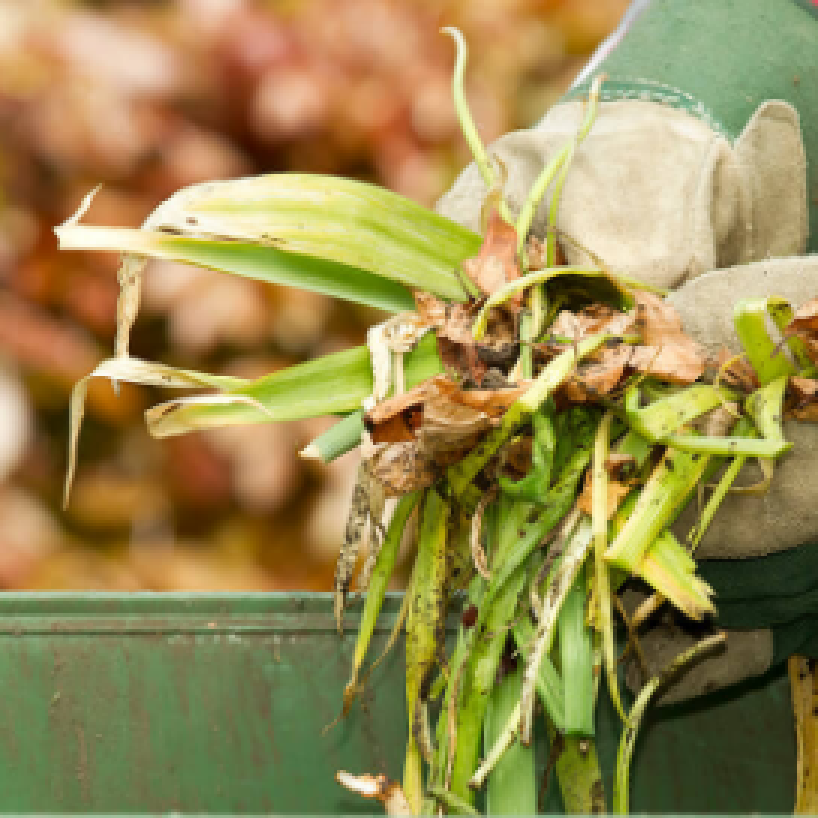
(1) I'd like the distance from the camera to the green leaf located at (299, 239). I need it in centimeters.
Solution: 88.0
